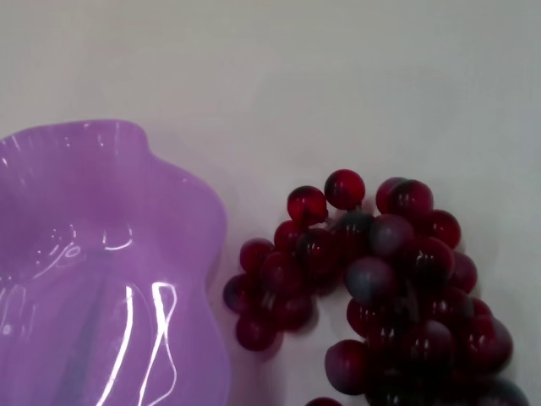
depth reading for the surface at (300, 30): 33cm
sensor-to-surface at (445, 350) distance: 17cm
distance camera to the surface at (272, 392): 22cm
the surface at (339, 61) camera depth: 31cm
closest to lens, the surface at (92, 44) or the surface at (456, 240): the surface at (456, 240)
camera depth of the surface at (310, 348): 23cm
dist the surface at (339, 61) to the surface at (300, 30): 4cm
